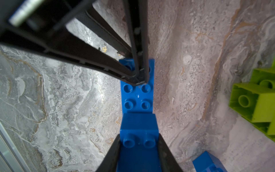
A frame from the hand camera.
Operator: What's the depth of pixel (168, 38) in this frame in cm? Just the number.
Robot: 11.2
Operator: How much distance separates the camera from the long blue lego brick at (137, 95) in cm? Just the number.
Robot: 9.2
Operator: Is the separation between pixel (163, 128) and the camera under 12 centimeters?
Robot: No.
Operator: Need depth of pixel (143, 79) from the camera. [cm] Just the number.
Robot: 8.1
